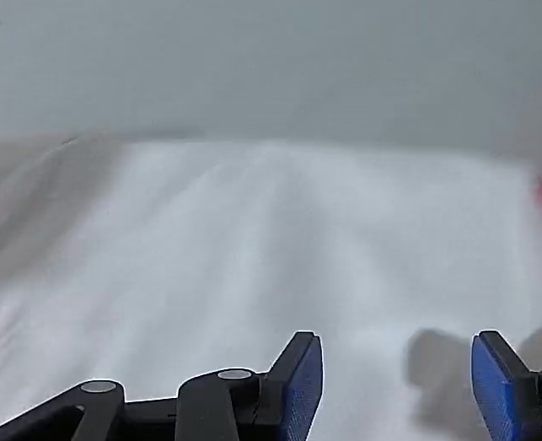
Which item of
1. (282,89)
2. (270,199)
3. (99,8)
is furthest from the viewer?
(99,8)

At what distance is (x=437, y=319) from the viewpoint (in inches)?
8.89

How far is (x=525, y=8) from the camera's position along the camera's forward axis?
349mm

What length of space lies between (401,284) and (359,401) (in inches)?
2.05

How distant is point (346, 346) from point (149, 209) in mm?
117

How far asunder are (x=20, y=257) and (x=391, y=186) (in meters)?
0.177

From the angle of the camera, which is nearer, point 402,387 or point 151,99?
point 402,387

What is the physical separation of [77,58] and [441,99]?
0.239 metres

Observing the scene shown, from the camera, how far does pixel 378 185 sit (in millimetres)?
275

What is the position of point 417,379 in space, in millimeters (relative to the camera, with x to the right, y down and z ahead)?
(50, 56, 212)

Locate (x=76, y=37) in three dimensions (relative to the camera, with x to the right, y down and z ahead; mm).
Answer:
(-142, -125, 414)

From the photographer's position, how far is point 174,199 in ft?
0.955

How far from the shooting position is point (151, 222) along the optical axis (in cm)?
28.4

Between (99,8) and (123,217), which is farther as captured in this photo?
(99,8)

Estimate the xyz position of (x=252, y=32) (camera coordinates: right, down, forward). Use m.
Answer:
(-0.014, -0.115, 0.375)

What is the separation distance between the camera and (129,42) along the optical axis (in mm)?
395

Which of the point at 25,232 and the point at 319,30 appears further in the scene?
the point at 319,30

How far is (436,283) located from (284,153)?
102mm

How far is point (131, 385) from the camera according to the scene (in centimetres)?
22.9

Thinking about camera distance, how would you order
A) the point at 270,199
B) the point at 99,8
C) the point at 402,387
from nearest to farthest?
the point at 402,387 < the point at 270,199 < the point at 99,8

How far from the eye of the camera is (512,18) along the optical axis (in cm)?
34.3

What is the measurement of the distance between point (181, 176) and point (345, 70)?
10.8 cm

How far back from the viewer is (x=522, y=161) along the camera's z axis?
0.273 m
